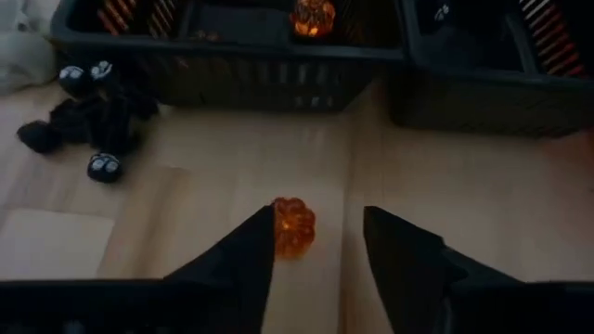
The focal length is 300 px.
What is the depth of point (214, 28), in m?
0.166
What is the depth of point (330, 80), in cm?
11.6
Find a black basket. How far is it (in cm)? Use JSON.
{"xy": [244, 66], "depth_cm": 10.7}
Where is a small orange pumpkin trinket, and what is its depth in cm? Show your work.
Position in the image: (293, 214)
Edge pixels: (293, 198), (296, 258)
Span in the image = sqrt((296 - 293)^2 + (258 - 198)^2) = 60 px
Physical span ≈ 2.3 cm
Distance = focal length * physical span / span in the image = 300 * 2.3 / 60 = 11.5 cm
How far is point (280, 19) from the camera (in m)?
0.172
